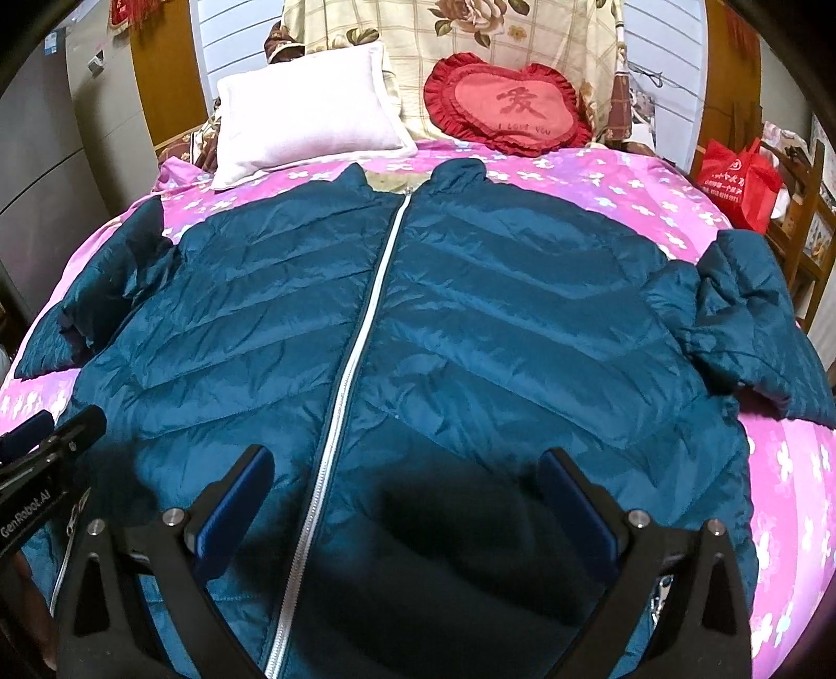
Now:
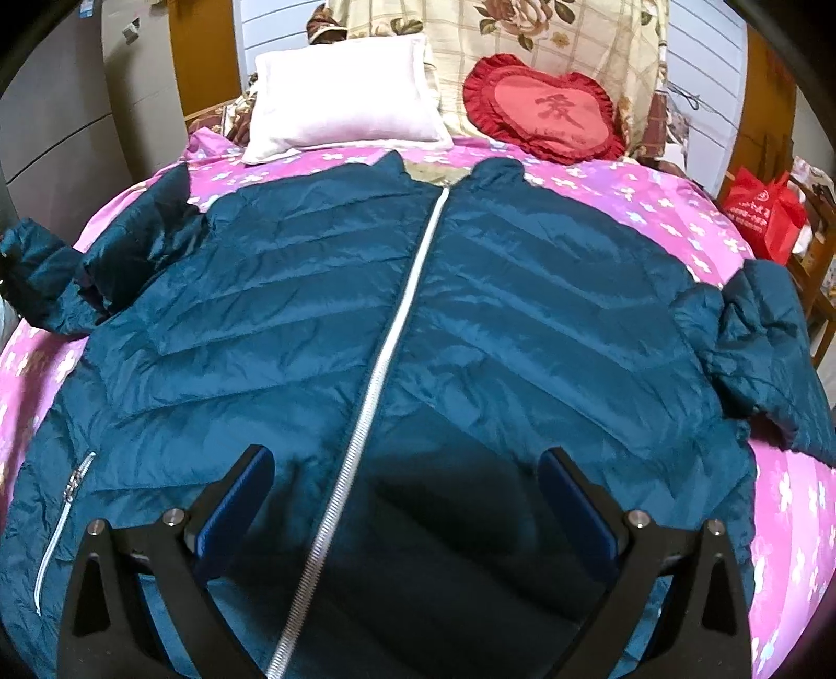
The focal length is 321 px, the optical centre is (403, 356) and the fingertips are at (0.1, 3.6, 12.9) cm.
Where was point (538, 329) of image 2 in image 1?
[501, 328]
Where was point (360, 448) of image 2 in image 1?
[330, 463]
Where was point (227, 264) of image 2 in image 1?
[199, 294]
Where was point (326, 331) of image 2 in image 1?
[292, 352]
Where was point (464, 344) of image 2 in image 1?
[425, 352]
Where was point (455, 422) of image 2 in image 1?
[419, 430]
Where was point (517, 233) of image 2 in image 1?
[477, 233]
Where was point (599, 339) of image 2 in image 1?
[565, 331]
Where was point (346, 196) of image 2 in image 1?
[308, 214]
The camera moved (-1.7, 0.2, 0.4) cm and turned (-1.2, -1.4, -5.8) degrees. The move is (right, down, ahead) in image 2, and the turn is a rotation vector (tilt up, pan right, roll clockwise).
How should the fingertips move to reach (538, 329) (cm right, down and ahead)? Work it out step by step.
In image 1: (501, 328)
Lens distortion: too large to triangulate
Estimated depth ≈ 18.9 cm
Right of the camera ≈ 8.5 cm
Down from the camera ≈ -1.7 cm
Offset = (right, down, depth) - fingertips = (8.5, -1.7, 18.9) - (0.1, 3.6, 12.9) = (8.4, -5.3, 6.0) cm
If I closed now, would that point be between the fingertips? no
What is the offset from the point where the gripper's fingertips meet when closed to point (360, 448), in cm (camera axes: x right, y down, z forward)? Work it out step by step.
In image 1: (330, 463)
Lens distortion: too large to triangulate
Estimated depth ≈ 14.5 cm
Right of the camera ≈ -2.0 cm
Down from the camera ≈ 4.3 cm
Offset = (right, down, depth) - fingertips = (-2.0, 4.3, 14.5) - (0.1, 3.6, 12.9) = (-2.1, 0.7, 1.6) cm
If I closed now, would that point be between the fingertips? maybe
